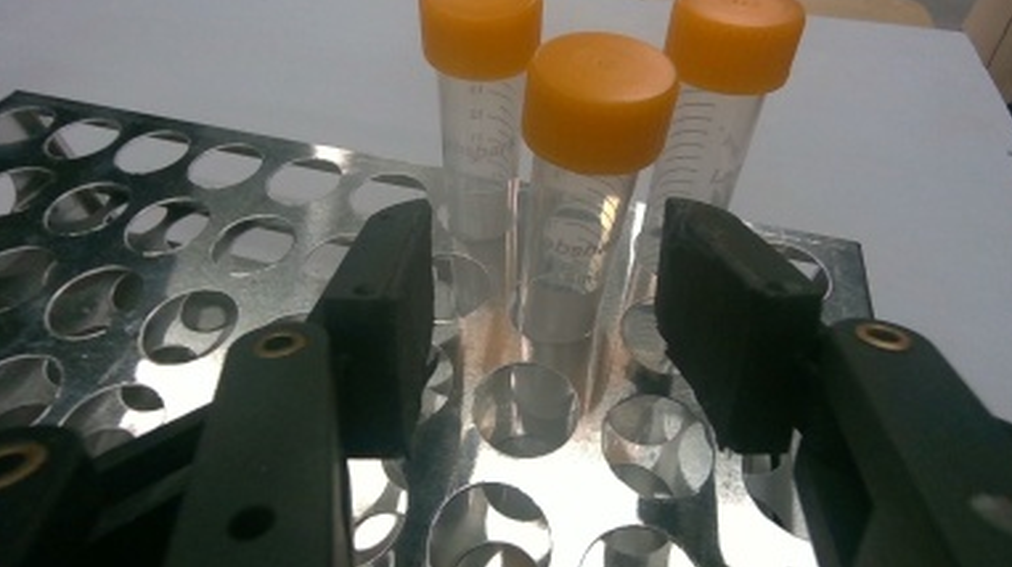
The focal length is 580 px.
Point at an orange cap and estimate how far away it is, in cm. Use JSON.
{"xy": [737, 19], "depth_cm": 8.8}
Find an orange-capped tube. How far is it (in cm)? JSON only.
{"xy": [602, 80], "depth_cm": 7.5}
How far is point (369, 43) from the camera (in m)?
0.347
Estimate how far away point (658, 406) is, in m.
0.094
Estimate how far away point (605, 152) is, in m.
0.077
